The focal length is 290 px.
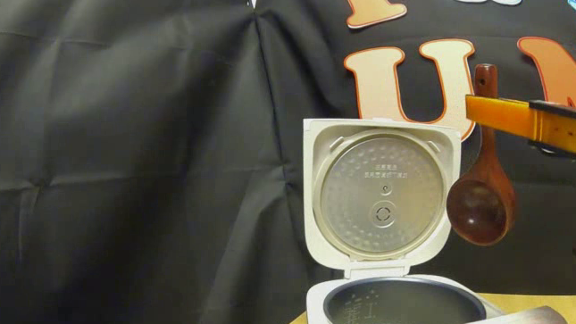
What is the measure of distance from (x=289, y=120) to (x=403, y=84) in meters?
0.377

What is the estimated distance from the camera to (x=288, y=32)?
0.942 metres

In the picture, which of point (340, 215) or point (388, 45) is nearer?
point (340, 215)

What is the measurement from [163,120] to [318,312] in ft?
1.941

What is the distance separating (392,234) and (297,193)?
44.9 centimetres

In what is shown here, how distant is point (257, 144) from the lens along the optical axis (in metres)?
0.846

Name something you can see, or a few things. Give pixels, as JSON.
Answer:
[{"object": "wooden spoon", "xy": [483, 196]}]

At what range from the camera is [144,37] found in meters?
0.647

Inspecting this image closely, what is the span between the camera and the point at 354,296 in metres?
0.370

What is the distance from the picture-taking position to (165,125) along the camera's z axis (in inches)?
25.60

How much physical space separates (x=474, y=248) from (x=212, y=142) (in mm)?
740

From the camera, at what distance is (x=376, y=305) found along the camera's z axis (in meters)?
0.378

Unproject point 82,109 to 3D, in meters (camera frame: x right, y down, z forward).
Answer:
(-0.435, -0.157, 0.499)

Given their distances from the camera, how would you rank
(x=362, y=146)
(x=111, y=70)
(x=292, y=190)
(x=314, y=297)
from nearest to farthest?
(x=314, y=297) < (x=362, y=146) < (x=111, y=70) < (x=292, y=190)

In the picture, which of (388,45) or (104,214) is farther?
(388,45)

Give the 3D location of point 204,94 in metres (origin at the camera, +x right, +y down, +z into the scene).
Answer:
(-0.228, -0.223, 0.759)

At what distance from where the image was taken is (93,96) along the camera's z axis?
52.1cm

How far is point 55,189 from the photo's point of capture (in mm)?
429
